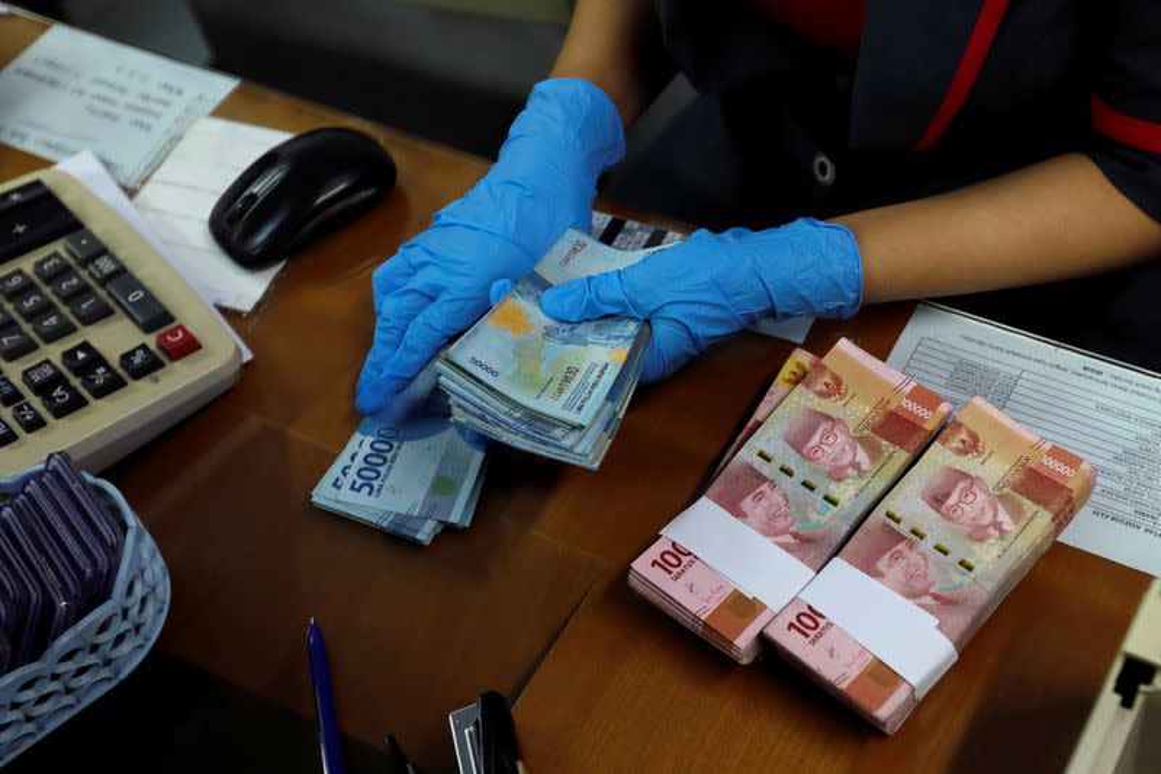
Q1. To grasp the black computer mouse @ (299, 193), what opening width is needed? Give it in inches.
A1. 2.0 inches

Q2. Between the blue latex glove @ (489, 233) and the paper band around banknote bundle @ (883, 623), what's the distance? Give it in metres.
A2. 0.283 metres

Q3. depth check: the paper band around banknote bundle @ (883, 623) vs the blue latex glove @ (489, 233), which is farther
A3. The blue latex glove

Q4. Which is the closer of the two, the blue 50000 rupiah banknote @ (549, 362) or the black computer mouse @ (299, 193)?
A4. The blue 50000 rupiah banknote

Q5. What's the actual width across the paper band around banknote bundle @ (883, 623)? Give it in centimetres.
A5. 2.6 centimetres

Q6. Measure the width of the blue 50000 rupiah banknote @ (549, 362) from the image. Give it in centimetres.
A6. 7.6 centimetres

